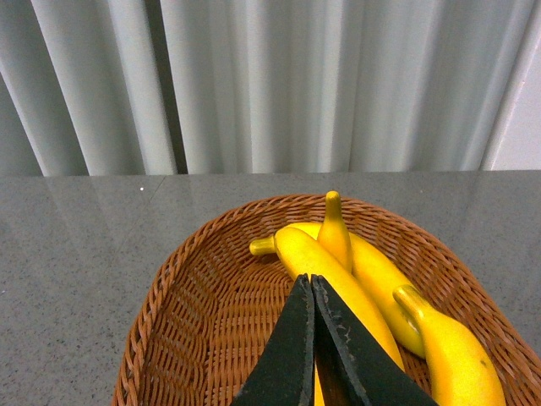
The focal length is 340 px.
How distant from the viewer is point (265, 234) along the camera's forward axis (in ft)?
1.218

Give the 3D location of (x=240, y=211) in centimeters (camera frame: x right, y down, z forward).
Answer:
(-3.2, 0.5, 35.5)

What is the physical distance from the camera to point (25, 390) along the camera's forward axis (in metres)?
0.259

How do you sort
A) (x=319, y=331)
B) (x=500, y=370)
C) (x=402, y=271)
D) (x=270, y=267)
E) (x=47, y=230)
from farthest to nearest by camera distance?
(x=47, y=230), (x=270, y=267), (x=402, y=271), (x=500, y=370), (x=319, y=331)

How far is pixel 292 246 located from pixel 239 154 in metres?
0.363

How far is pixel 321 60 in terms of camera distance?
0.509 metres

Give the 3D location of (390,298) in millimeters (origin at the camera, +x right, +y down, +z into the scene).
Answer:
(98, 75, 276)

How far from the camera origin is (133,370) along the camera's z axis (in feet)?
0.665

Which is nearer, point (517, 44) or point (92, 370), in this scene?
point (92, 370)

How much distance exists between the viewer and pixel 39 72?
1.689 ft

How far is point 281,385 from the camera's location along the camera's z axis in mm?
57

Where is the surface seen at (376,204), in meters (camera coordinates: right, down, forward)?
(0.153, -0.004, 0.489)

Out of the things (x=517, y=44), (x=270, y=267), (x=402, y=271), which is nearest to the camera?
(x=402, y=271)

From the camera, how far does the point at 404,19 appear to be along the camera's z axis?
1.589 ft

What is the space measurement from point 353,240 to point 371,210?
0.042 m

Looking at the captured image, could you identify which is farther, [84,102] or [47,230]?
[84,102]

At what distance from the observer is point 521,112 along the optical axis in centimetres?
53.4

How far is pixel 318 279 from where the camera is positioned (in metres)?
0.092

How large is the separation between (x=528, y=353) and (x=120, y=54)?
1.947ft

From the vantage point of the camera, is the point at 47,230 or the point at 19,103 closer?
the point at 47,230

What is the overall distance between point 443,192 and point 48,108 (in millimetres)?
647

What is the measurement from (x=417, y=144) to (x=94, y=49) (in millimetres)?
543

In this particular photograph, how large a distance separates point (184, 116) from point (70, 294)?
314mm
